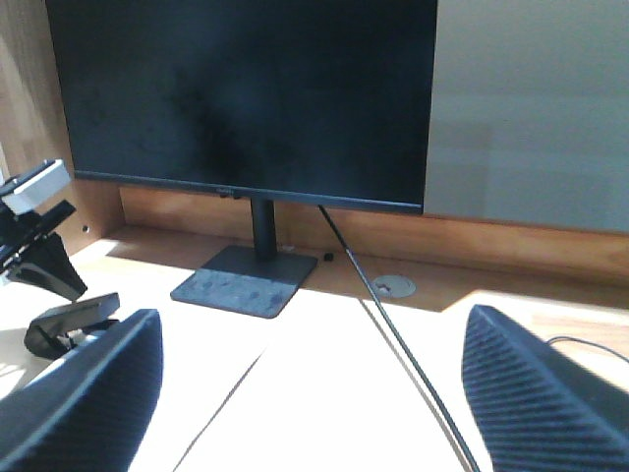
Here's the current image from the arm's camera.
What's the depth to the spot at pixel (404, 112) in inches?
Approx. 21.4 in.
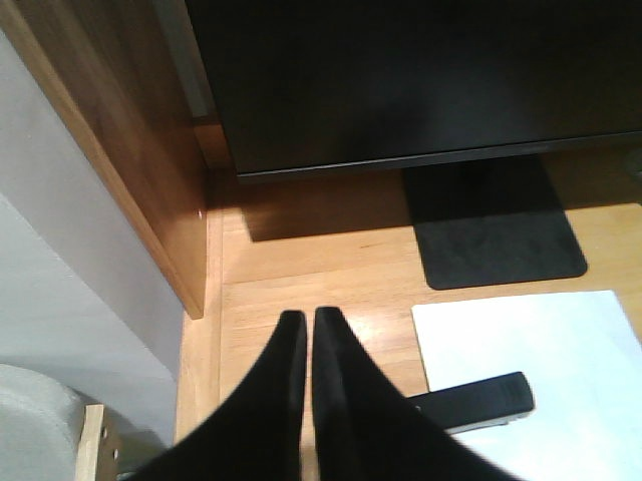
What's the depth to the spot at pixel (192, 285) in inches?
Approx. 20.3 in.
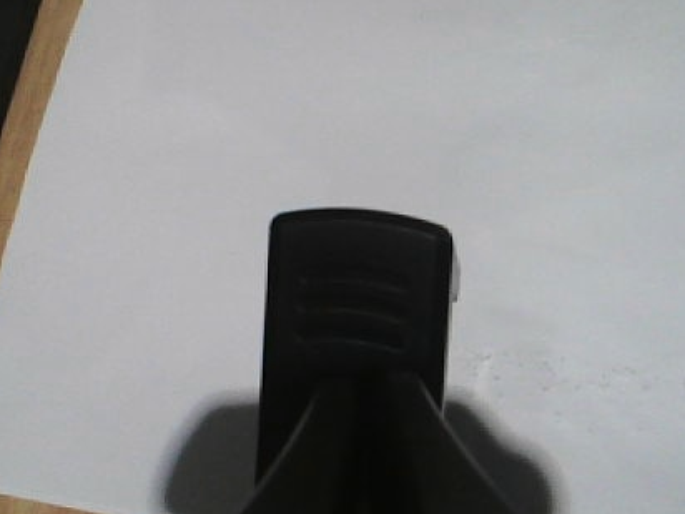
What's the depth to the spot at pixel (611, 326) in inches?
Approx. 8.6 in.
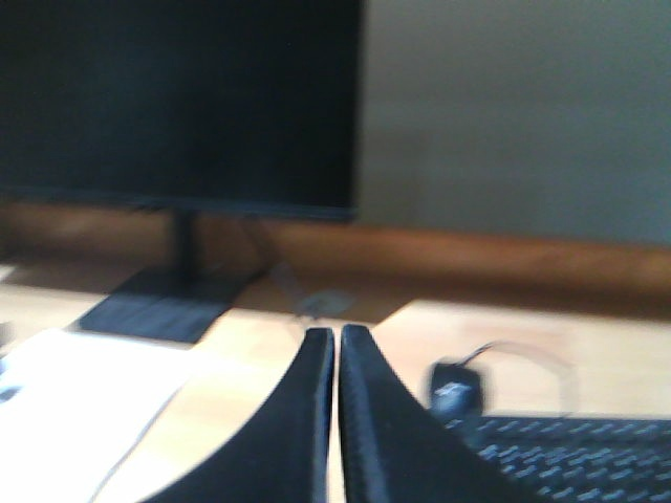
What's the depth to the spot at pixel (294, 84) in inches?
Approx. 21.7 in.
